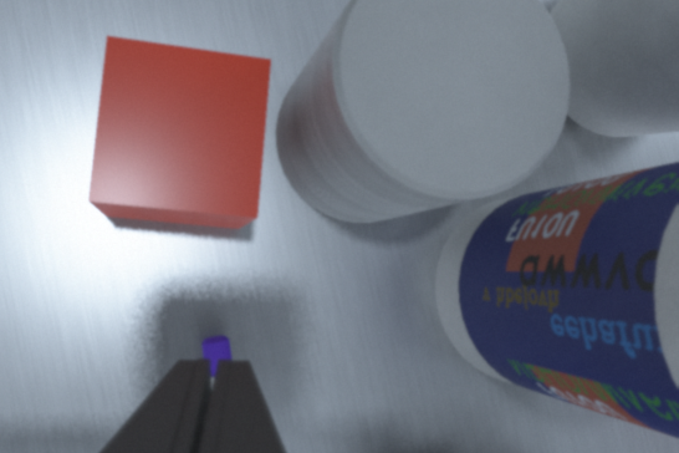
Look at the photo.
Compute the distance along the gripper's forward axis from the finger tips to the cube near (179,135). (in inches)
around 2.0 in
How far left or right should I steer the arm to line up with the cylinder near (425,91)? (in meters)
0.038 m right
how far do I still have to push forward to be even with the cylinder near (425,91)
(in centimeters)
around 3.5 cm
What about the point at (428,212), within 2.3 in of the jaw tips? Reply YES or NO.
NO
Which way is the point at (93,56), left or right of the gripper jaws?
left
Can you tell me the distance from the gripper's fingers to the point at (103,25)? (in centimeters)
around 11.7 cm
